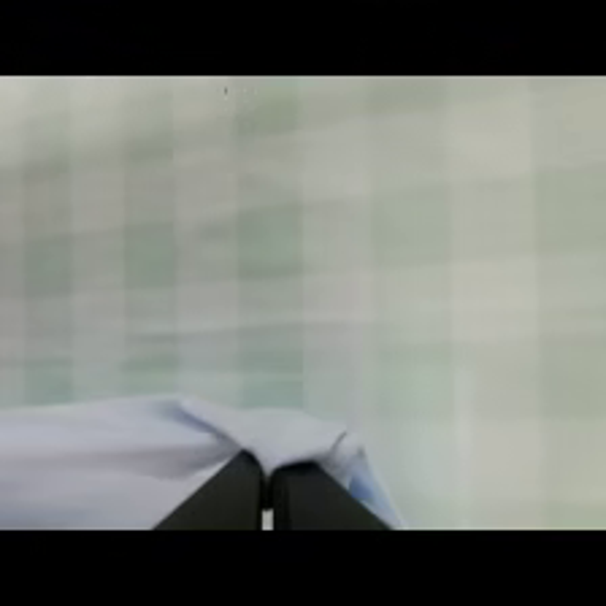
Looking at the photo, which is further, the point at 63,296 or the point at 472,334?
the point at 63,296

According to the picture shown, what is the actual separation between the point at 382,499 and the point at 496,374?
8.6 cm

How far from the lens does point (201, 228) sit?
0.369 m

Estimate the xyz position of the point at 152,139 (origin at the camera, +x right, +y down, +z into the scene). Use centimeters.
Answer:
(-6.8, -12.3, 38.4)

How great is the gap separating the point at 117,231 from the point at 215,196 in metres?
0.070

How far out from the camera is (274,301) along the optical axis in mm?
350

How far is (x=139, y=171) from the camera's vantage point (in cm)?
38.7

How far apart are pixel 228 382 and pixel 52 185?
18.2 centimetres

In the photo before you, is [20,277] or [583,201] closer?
[583,201]

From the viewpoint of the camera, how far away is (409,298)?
320mm

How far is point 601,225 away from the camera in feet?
0.948

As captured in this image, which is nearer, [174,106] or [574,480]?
[574,480]

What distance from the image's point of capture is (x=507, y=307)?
0.992 ft

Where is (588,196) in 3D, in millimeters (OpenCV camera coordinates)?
(152, -66, 292)

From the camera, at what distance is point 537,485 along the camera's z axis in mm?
295

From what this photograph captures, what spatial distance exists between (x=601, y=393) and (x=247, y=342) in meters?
0.179

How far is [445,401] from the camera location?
312mm

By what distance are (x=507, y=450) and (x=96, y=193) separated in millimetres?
287

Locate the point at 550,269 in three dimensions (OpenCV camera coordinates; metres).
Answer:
(0.137, -0.033, 0.296)

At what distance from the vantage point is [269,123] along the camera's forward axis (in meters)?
0.352
